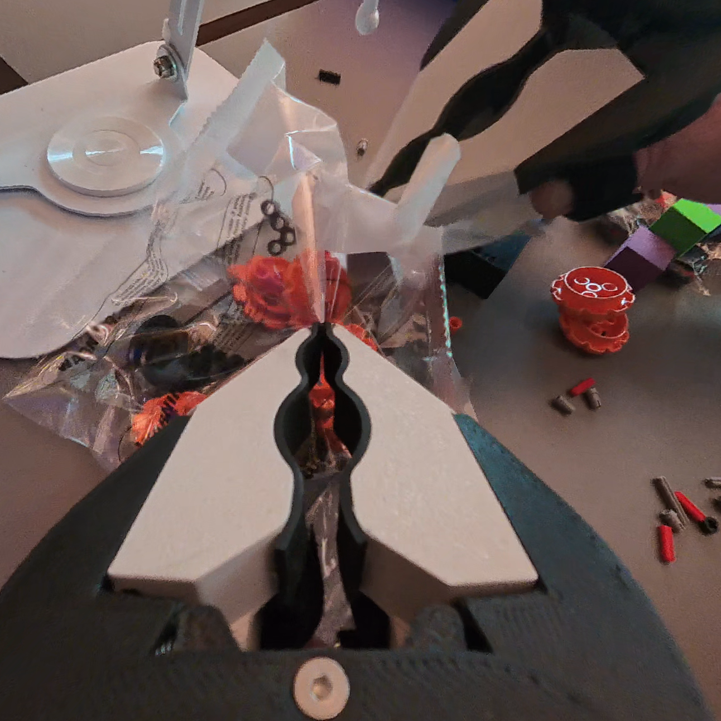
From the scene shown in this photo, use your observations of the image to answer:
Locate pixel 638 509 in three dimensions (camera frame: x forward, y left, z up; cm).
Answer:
(22.7, -13.3, -7.4)

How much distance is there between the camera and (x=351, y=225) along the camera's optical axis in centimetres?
13.9

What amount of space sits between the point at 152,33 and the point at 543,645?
16.32 inches

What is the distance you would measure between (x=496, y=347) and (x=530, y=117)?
0.419 feet

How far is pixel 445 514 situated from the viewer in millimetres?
74

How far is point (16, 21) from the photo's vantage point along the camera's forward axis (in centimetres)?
29.8

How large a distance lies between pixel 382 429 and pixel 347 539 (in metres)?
0.025

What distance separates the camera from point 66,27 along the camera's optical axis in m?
0.306

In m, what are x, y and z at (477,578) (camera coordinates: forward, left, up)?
(0.064, -0.016, -0.031)

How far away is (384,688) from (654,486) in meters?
0.237

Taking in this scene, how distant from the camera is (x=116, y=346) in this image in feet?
0.588

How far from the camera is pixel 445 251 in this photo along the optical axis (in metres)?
0.188

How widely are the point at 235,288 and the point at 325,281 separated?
1.35 inches

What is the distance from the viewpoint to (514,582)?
0.064 m

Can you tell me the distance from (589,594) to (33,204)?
28.7cm

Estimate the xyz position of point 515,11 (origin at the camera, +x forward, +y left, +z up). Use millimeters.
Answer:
(159, -50, 115)

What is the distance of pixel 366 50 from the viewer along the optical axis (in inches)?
14.34

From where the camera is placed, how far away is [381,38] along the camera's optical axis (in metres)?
0.376
